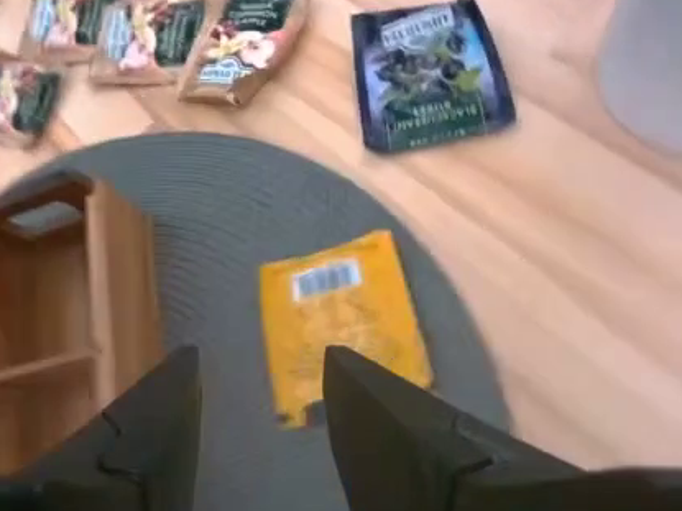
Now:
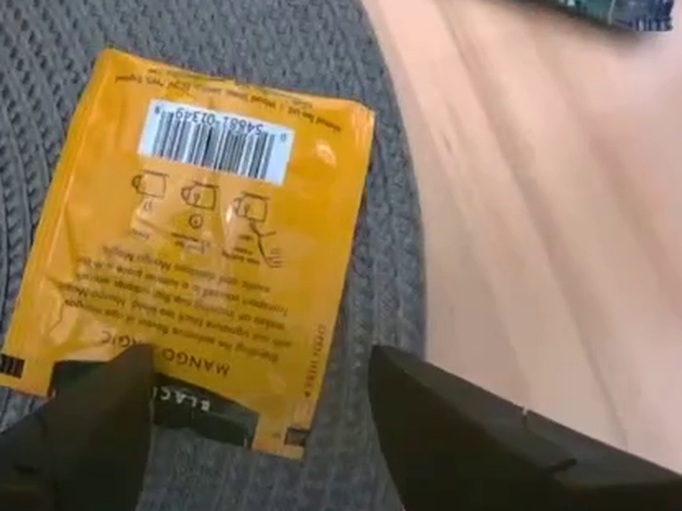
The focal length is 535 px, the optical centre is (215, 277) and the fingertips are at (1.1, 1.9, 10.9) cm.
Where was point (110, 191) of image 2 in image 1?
[291, 323]
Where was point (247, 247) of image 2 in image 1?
[360, 318]
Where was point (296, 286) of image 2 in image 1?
[390, 325]
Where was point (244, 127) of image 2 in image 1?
[334, 267]
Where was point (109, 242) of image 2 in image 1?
[300, 344]
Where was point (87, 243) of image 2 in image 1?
[292, 349]
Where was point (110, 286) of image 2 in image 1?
[311, 363]
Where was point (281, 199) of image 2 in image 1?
[365, 290]
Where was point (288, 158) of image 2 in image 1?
[359, 270]
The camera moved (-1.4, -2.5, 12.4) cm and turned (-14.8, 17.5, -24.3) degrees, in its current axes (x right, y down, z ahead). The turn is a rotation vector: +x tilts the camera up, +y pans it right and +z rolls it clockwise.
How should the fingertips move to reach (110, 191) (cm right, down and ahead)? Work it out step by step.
In image 1: (291, 323)
Lens distortion: small
Corrected for the turn = (291, 323) rotated by (14.8, -17.5, 24.3) degrees = (134, 179)
Shift in x = 134 - 110 = 24 px
Pixels from centre = 134 - 215 = -81 px
Depth = (focal length * move right - pixels from centre * move ahead) / shift = (535 * (-1.4) - (-81) * 12.4) / 24 = (-749 - (-1004.4)) / 24 = 255.4 / 24 = 10.6 cm
Right of the camera = (x - centre x) * depth / focal length = (110 - 215) * 10.6 / 535 = -2.1 cm
Down from the camera = (y - centre y) * depth / focal length = (191 - 277) * 10.6 / 535 = -1.7 cm
From the fingertips = (right, down, depth) - fingertips = (-2.1, -1.7, 10.6) - (1.1, 1.9, 10.9) = (-3.2, -3.6, -0.3) cm
Between the fingers? no
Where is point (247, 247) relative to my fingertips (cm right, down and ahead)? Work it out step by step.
In image 1: (360, 318)
Lens distortion: small
Corrected for the turn = (360, 318) rotated by (14.8, -17.5, 24.3) degrees = (197, 204)
Shift in x = 197 - 247 = -50 px
Pixels from centre = 197 - 215 = -18 px
Depth = (focal length * move right - pixels from centre * move ahead) / shift = (535 * (-1.4) - (-18) * 12.4) / (-50) = (-749 - (-223.2)) / (-50) = -525.8 / (-50) = 10.5 cm
Right of the camera = (x - centre x) * depth / focal length = (247 - 215) * 10.5 / 535 = 0.6 cm
Down from the camera = (y - centre y) * depth / focal length = (247 - 277) * 10.5 / 535 = -0.6 cm
From the fingertips = (right, down, depth) - fingertips = (0.6, -0.6, 10.5) - (1.1, 1.9, 10.9) = (-0.5, -2.5, -0.4) cm
Between the fingers? no
